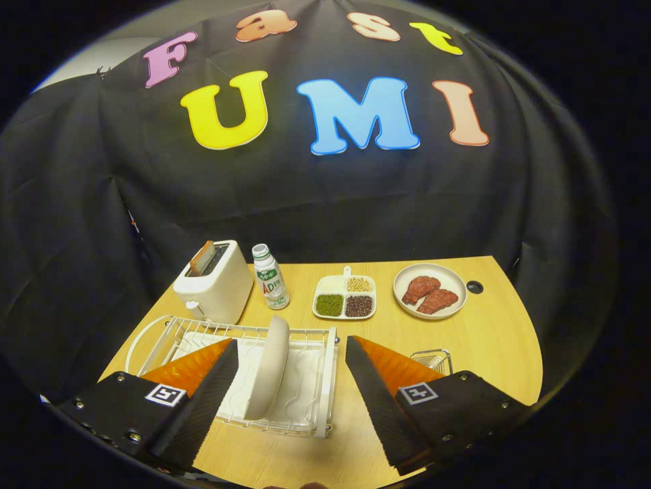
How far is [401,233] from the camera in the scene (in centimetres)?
74.2

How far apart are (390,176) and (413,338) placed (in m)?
0.515

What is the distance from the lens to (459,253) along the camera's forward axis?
0.774 m

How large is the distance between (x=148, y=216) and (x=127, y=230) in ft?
0.443

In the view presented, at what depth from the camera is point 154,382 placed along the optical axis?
54 mm

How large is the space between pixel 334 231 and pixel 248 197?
312 millimetres

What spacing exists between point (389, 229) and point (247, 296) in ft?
1.680

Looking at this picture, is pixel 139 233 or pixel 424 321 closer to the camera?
pixel 424 321

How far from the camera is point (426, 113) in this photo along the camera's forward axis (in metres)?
0.507

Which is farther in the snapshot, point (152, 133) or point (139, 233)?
point (139, 233)

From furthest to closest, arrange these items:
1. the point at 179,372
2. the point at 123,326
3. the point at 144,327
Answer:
the point at 123,326
the point at 144,327
the point at 179,372

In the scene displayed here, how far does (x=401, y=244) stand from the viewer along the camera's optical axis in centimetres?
76.7

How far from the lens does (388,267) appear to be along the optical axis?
65.0 cm

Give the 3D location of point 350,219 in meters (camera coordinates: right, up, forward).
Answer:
(0.084, 0.093, 0.720)

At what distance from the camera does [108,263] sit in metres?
0.554

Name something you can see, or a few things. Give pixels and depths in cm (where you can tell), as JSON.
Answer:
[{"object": "small bottle", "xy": [270, 277], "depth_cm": 47.6}, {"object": "white plate", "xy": [269, 367]}, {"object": "small wire basket", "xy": [432, 358]}, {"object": "wooden table", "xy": [487, 340]}, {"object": "white wire dish rack", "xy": [324, 380]}, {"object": "white toaster", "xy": [214, 284], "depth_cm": 41.1}]

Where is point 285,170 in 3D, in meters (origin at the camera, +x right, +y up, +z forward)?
(-0.115, 0.254, 0.626)

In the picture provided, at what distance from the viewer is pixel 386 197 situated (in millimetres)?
676
